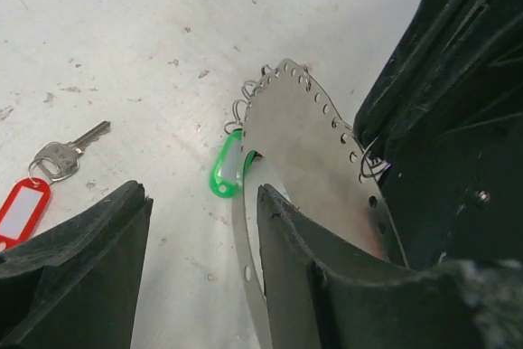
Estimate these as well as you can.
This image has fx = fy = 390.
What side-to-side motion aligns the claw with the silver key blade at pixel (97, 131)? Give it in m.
left by 0.073 meters
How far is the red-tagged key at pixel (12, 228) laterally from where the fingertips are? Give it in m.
left by 0.108 meters
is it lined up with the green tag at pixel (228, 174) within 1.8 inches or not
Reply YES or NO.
NO
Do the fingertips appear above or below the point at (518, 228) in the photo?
above
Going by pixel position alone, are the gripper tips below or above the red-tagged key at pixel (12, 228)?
above
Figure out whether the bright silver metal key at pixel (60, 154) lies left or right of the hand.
left
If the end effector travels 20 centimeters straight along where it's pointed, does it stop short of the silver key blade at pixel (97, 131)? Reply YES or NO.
NO
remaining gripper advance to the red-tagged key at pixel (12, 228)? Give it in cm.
1.9 centimeters
